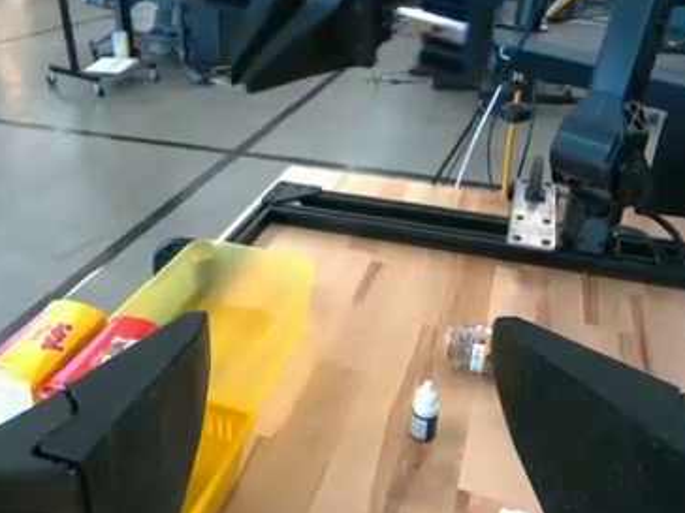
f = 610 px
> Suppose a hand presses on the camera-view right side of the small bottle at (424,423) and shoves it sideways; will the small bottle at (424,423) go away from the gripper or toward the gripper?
toward the gripper
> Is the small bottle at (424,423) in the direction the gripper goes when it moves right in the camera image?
yes
